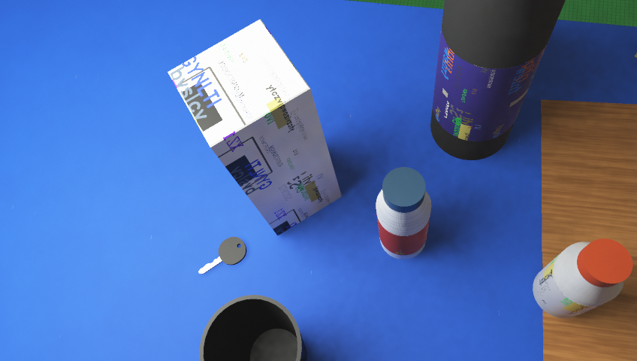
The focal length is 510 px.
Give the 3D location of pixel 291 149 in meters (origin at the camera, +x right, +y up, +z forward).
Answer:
(-0.019, 0.023, 0.370)

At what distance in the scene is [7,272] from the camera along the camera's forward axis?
20.32 inches

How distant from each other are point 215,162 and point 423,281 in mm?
241

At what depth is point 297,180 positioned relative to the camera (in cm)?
41.5

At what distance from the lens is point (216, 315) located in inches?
14.84

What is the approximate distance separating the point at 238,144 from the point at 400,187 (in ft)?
0.38

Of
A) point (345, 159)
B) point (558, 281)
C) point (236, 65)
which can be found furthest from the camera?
point (345, 159)

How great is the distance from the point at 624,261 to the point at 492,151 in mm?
172

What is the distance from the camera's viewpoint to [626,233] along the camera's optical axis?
0.44 m

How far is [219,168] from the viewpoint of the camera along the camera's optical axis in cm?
52.7

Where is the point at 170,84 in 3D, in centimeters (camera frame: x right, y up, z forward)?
(-16.8, 10.9, 57.8)

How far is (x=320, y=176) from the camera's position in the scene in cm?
43.2

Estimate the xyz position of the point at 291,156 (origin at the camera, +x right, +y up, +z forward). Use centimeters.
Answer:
(-2.0, 1.8, 37.8)

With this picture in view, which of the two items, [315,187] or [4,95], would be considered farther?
[4,95]

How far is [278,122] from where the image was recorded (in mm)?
332

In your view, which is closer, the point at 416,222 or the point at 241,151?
the point at 241,151

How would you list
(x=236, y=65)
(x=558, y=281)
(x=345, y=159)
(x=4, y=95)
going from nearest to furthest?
(x=236, y=65)
(x=558, y=281)
(x=345, y=159)
(x=4, y=95)

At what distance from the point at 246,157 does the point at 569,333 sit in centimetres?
30.0

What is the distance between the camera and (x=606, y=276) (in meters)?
0.33

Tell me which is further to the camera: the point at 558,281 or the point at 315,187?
the point at 315,187

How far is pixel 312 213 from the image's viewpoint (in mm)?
489

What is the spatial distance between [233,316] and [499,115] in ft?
0.87
